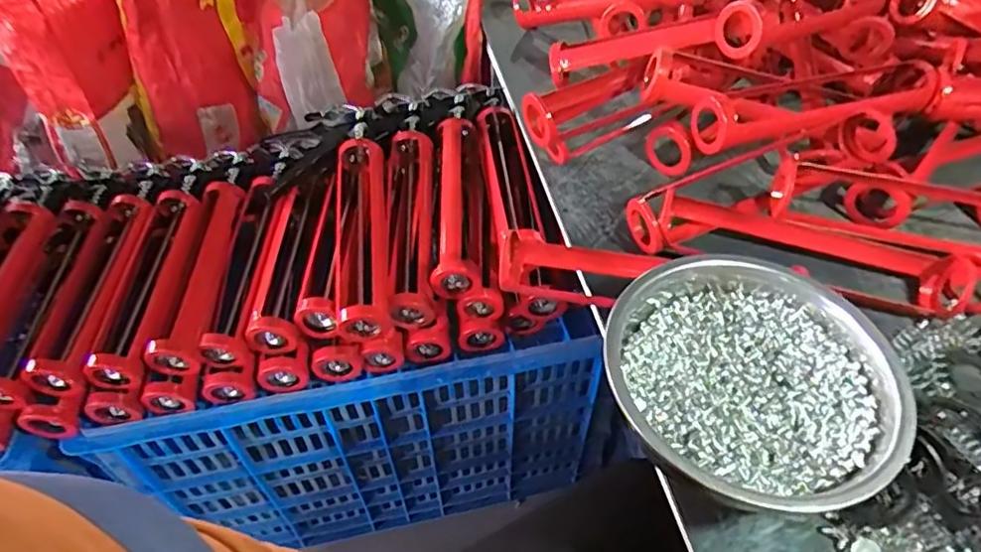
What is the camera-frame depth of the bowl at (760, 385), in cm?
42.6
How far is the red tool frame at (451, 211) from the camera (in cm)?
69.8
